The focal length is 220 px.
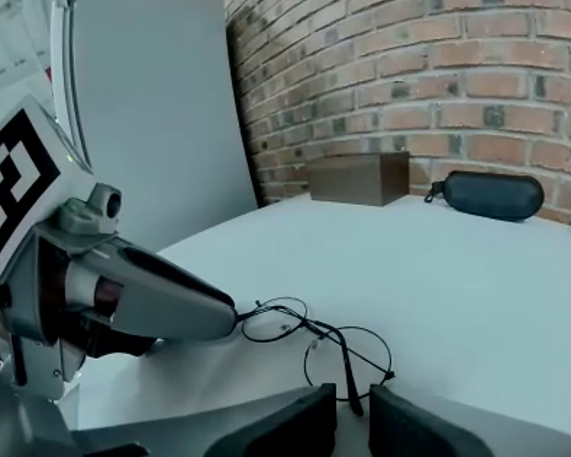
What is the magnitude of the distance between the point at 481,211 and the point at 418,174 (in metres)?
0.186

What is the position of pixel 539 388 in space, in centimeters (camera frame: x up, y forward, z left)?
(-8.4, 4.5, -13.7)

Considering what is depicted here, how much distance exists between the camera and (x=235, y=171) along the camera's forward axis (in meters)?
0.820

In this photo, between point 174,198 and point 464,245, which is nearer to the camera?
point 464,245

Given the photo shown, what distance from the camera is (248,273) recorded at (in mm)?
275

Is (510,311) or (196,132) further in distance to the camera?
(196,132)

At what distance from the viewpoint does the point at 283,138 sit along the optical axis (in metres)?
0.746

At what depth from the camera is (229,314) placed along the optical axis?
146mm

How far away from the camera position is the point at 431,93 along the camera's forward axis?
345mm

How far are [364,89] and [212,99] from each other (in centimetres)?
50.5

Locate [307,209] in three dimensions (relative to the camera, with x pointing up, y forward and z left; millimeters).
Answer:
(41, 473, -47)

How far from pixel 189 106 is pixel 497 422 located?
91.5 centimetres

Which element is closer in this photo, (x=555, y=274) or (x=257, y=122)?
(x=555, y=274)

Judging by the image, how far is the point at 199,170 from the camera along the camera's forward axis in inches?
29.34

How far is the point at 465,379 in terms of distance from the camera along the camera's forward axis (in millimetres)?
76

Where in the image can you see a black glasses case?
(484,195)

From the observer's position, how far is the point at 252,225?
0.458 meters

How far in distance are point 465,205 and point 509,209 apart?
0.230 feet
